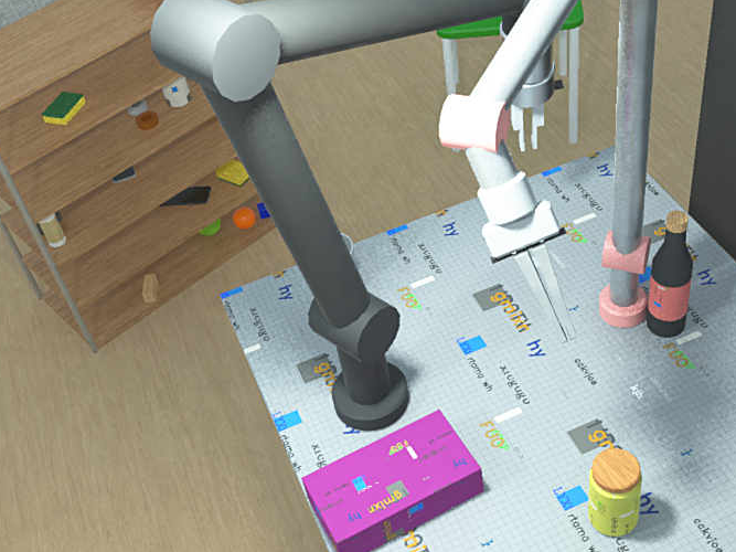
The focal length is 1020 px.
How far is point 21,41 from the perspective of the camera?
257.4cm

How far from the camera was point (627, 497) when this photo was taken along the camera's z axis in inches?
51.07

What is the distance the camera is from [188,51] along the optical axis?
1006 mm

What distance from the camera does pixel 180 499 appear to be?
254.5 centimetres

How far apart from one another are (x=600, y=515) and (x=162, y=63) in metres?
0.798

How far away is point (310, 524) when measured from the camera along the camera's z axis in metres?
2.443

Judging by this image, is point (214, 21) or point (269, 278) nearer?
point (214, 21)

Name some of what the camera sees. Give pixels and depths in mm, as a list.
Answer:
- bottle (670, 279): 1502 mm
- jar (615, 491): 1292 mm
- box (393, 485): 1405 mm

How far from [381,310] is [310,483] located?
0.859 feet

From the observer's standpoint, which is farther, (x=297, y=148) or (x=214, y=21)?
(x=297, y=148)

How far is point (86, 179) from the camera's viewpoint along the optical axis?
8.803ft

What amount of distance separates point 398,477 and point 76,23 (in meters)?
1.691

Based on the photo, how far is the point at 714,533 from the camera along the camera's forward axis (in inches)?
53.25

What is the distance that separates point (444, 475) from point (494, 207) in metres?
0.455

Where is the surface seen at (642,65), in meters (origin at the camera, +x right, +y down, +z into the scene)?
(0.343, -0.262, 1.260)

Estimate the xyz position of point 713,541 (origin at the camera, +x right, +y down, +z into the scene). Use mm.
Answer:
(461, 354, 1345)

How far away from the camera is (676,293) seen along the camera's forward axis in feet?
4.990

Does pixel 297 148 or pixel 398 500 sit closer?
pixel 297 148
